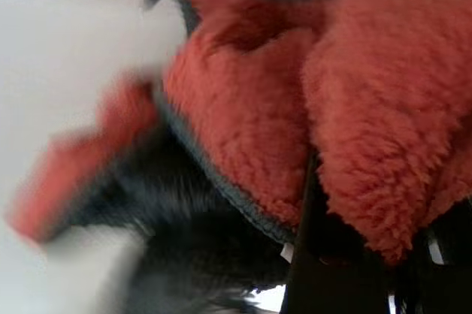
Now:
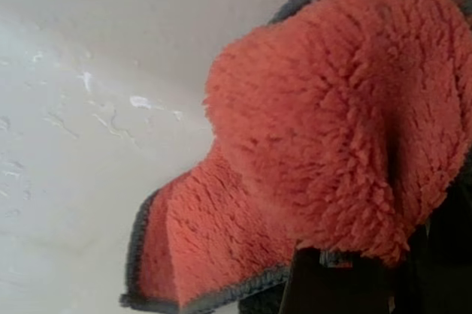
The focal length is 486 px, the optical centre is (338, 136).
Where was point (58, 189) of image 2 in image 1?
out of view
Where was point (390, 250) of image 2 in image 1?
on the gripper
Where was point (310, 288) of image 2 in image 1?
on the gripper
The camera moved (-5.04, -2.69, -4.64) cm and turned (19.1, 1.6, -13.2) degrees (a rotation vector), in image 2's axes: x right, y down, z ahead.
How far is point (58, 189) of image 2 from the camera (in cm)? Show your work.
Same point in image 1: out of view, so can't triangulate
Estimated depth ≈ 17.5 cm
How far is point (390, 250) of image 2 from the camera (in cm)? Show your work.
Same point in image 1: it moves with the camera, so can't triangulate
Estimated depth ≈ 8.9 cm
